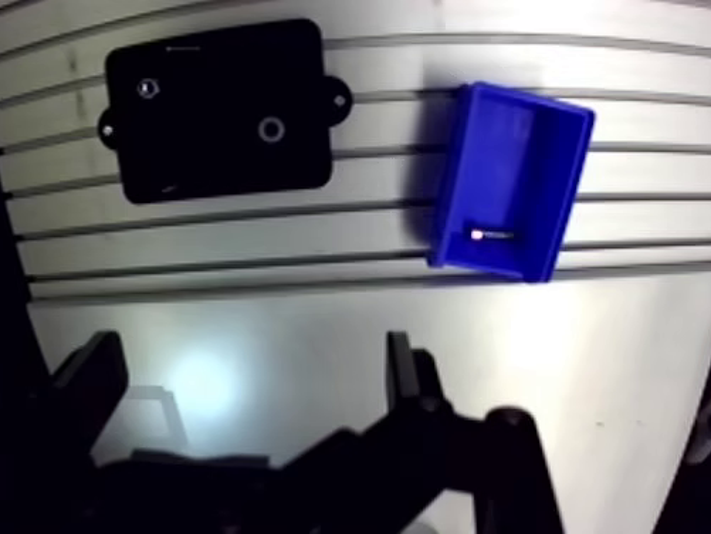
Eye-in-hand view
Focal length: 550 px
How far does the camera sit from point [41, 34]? roughly 17.3 inches
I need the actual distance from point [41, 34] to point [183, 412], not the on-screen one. roughly 17.3 inches
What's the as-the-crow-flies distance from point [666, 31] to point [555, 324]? roughly 12.4 inches
